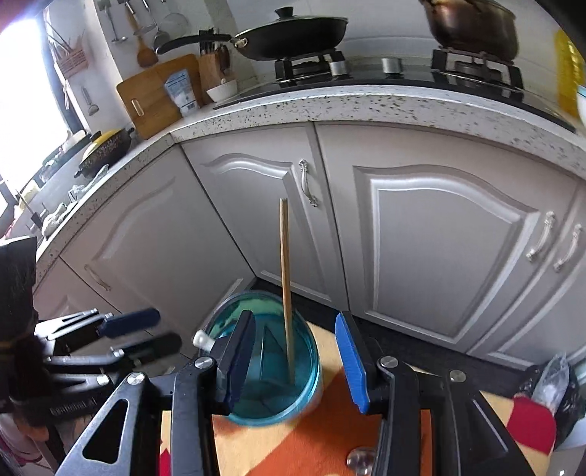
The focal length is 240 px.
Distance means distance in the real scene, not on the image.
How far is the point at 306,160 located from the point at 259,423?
400 mm

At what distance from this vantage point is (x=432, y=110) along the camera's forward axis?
214mm

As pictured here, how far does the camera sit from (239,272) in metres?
0.936

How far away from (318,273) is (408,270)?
295mm

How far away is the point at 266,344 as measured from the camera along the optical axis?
228 mm

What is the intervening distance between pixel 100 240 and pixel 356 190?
2.033 feet

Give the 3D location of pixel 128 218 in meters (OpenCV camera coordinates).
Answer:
(-0.442, -0.062, 0.523)

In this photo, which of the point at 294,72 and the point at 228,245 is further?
the point at 228,245

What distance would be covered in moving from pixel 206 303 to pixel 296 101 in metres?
0.761

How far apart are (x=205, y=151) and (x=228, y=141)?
115 mm

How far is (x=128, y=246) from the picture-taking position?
53.9 centimetres

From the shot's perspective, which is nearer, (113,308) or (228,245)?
(113,308)

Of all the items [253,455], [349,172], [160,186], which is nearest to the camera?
[253,455]

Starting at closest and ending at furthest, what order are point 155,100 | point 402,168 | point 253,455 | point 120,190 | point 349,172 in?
1. point 253,455
2. point 402,168
3. point 349,172
4. point 120,190
5. point 155,100

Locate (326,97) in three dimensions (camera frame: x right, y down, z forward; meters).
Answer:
(0.045, -0.196, 0.283)

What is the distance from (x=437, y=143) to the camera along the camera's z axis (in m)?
0.256

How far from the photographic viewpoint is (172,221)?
64.6 centimetres

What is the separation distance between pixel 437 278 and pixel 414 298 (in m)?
0.113

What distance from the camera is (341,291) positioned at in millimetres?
700

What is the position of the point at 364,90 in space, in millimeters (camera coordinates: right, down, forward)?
(97, -206, 267)

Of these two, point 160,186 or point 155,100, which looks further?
point 155,100

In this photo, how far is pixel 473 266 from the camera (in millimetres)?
347

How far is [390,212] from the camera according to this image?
1.296 ft
